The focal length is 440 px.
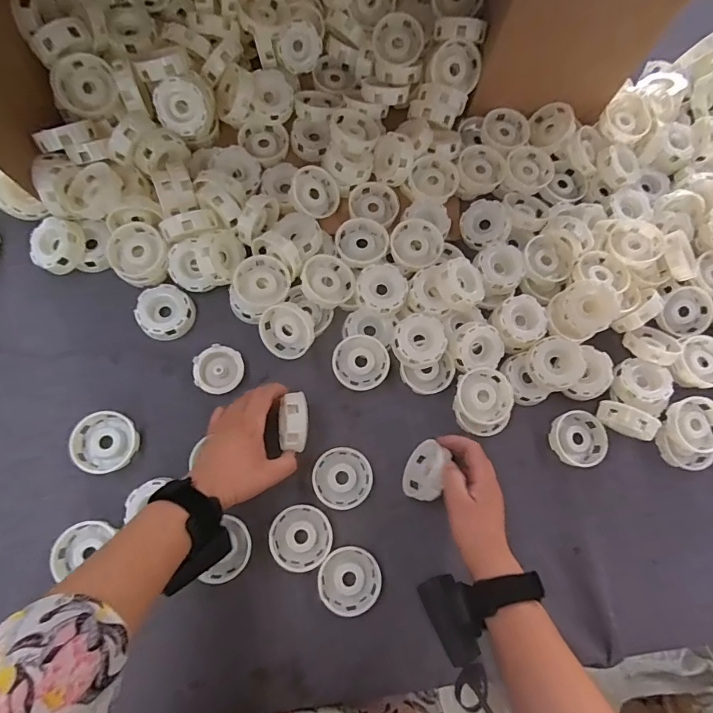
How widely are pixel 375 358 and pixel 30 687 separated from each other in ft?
1.295

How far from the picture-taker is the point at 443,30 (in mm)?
548

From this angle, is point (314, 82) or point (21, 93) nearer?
point (21, 93)

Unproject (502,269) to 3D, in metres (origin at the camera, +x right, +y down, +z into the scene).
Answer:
(0.190, -0.114, 0.580)

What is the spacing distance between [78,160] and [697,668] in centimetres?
99.7

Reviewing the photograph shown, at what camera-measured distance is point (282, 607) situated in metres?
0.464

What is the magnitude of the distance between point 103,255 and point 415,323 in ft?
1.287

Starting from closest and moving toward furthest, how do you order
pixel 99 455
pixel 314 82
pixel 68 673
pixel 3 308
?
pixel 68 673 < pixel 99 455 < pixel 3 308 < pixel 314 82

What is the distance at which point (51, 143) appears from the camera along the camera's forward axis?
509 millimetres

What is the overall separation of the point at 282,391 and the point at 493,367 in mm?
256

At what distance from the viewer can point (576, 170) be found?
62.8 centimetres

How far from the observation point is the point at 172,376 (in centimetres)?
53.8

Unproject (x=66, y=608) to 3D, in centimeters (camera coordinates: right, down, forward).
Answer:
(-18.2, 15.8, 27.9)

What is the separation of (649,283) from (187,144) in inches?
24.97

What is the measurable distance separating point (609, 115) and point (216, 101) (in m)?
0.551

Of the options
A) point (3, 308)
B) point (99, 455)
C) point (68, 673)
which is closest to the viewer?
point (68, 673)

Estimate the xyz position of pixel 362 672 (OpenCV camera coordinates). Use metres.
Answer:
(0.007, 0.328, 0.461)

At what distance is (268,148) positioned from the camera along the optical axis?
609 mm

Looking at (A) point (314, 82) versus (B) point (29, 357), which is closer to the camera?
(B) point (29, 357)

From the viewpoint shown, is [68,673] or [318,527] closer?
[68,673]

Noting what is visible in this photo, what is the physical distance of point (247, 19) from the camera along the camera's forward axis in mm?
551

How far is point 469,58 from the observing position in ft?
1.924

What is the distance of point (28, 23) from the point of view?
1.628 feet
